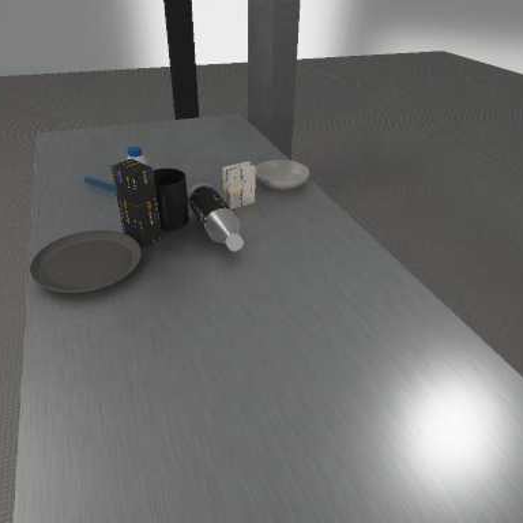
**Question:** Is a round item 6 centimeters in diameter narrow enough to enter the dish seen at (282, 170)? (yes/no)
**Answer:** Yes.

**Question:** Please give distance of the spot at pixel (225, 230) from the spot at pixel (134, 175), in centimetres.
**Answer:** 18

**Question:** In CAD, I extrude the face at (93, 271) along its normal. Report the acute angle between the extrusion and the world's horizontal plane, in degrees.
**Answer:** 90

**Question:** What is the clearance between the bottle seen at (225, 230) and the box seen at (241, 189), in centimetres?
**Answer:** 2

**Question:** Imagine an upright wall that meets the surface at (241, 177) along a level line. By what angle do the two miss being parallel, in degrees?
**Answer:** 1

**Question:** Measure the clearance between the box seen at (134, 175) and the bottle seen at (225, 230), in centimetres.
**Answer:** 8

